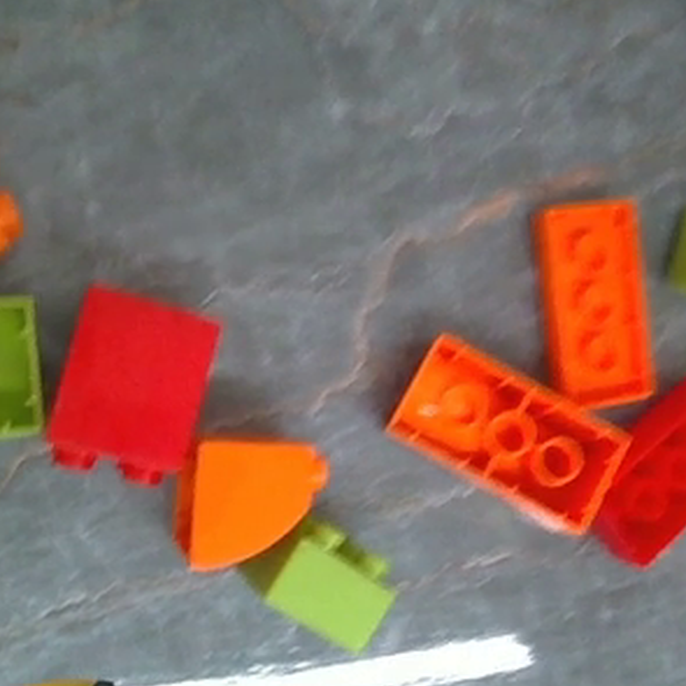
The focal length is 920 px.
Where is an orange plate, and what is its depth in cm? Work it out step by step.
Position in the image: (587, 240)
Edge pixels: (584, 203), (606, 406)
Size in the image = sqrt((606 - 584)^2 + (406 - 203)^2) = 204 px
Physical size: about 6.5 cm
Depth = focal length * physical size / size in the image = 920 * 6.5 / 204 = 29.3 cm
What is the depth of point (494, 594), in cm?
29.4
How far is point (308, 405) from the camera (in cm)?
26.4
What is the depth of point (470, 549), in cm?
28.9
